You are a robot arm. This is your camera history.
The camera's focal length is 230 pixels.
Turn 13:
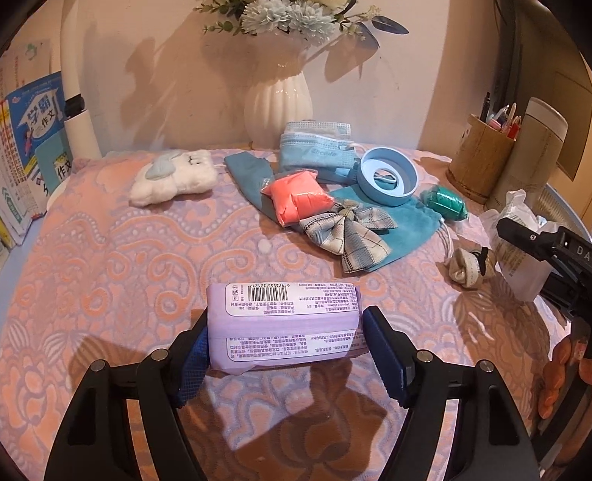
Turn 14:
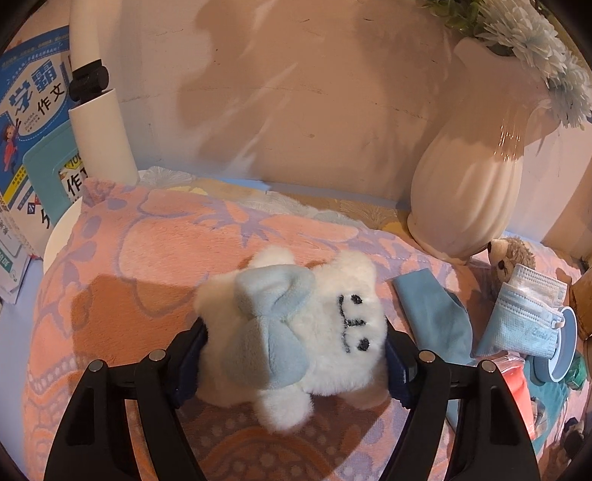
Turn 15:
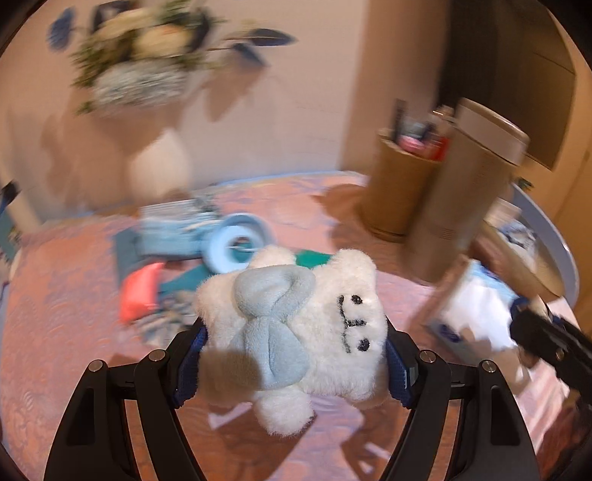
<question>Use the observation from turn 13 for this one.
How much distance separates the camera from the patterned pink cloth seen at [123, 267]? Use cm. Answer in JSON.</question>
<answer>{"estimate_cm": 14.1}</answer>
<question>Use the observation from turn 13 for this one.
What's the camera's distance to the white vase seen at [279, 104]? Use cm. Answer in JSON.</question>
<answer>{"estimate_cm": 24.6}</answer>
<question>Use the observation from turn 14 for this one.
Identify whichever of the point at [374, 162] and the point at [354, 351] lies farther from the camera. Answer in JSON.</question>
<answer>{"estimate": "point at [374, 162]"}</answer>
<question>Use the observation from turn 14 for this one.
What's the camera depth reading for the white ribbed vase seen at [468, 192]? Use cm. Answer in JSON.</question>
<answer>{"estimate_cm": 12.0}</answer>
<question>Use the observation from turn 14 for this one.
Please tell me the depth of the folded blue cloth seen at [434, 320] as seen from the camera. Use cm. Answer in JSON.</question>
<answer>{"estimate_cm": 11.7}</answer>
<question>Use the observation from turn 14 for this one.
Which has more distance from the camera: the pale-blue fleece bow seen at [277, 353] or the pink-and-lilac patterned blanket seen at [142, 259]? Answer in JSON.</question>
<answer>{"estimate": "pink-and-lilac patterned blanket"}</answer>
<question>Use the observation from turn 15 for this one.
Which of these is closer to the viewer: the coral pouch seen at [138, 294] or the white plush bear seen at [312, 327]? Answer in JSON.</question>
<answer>{"estimate": "white plush bear"}</answer>
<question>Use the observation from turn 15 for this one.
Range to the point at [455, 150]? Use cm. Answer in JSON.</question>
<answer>{"estimate_cm": 15.5}</answer>
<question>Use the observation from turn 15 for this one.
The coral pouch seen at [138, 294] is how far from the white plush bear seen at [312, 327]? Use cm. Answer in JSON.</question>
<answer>{"estimate_cm": 17.2}</answer>
